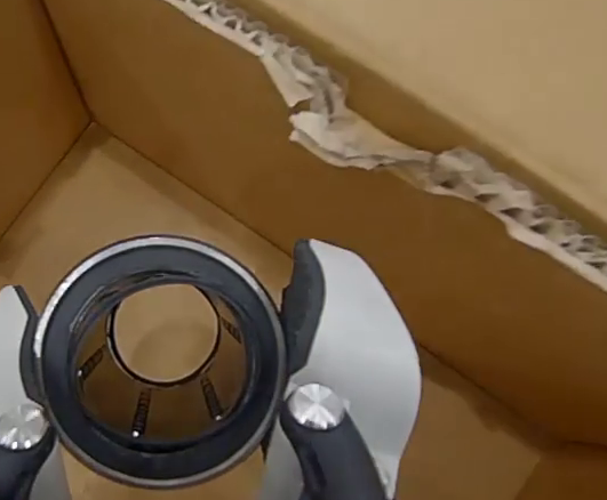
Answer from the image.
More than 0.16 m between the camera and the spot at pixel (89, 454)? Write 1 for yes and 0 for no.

0

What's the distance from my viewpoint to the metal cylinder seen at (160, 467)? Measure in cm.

About 9 cm from the camera.

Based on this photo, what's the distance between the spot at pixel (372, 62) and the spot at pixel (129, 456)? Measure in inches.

I'd say 4 in.

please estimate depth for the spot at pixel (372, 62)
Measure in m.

About 0.14 m.

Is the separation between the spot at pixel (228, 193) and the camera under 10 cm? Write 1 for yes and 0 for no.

0

